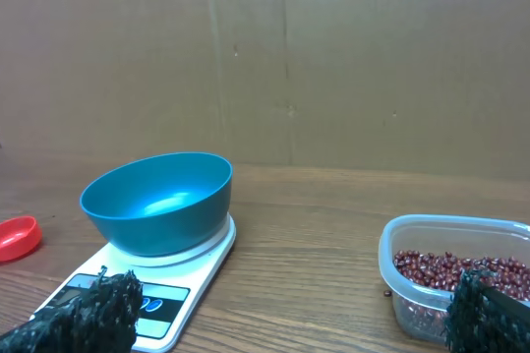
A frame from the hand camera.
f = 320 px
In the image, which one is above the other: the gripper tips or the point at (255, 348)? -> The gripper tips appear above the point at (255, 348) in the image.
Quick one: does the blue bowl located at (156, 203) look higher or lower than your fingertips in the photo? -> In the photo, the blue bowl located at (156, 203) appears higher than the fingertips.
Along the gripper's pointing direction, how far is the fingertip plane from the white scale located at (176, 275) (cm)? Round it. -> Something like 19 centimetres.
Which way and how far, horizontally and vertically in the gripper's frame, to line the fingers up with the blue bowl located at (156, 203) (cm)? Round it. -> The gripper should go 20 centimetres to the left and 15 centimetres down.
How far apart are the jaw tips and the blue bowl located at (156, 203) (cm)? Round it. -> My estimate: 40 centimetres.
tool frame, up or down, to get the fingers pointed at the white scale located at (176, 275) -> Move down.
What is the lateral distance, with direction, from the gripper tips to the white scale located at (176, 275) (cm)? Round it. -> My estimate is 13 centimetres to the left.
